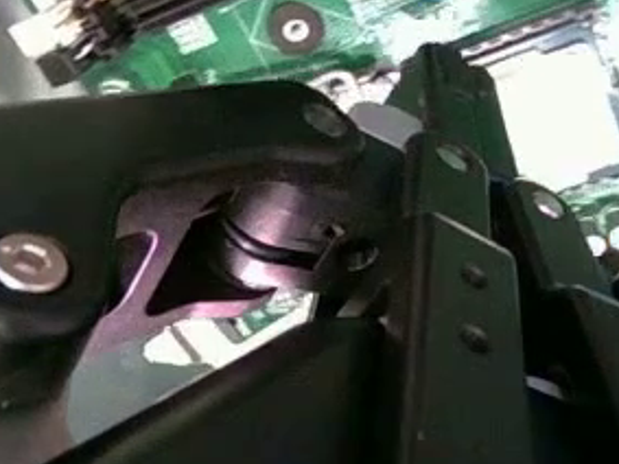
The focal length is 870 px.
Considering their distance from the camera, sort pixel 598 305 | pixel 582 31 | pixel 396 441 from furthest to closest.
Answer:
pixel 582 31 > pixel 598 305 > pixel 396 441

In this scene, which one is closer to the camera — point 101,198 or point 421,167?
point 101,198

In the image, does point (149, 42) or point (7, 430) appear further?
point (149, 42)

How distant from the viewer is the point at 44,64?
168mm

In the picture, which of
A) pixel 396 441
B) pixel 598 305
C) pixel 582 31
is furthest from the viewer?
pixel 582 31

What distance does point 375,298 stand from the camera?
9.7 centimetres

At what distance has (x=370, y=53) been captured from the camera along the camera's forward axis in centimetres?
18.0

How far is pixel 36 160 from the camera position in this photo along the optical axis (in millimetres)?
83

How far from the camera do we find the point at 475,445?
71 mm

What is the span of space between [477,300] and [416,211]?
0.017m

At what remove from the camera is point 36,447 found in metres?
0.074

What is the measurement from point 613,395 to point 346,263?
0.124 ft

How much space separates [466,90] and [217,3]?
57mm

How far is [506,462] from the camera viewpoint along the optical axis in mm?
71

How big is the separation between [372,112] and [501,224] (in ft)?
0.089

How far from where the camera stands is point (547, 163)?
184 millimetres

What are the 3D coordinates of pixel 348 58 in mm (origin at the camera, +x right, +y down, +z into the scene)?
(8, -37, 181)

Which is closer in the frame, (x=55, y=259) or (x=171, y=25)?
(x=55, y=259)

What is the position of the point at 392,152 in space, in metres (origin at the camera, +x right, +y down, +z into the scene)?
(0.012, -0.011, 0.122)

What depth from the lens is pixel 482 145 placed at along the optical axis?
0.433 feet

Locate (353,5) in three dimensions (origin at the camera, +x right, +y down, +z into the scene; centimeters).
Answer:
(0.9, -4.6, 17.4)

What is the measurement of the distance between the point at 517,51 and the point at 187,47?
6.9cm
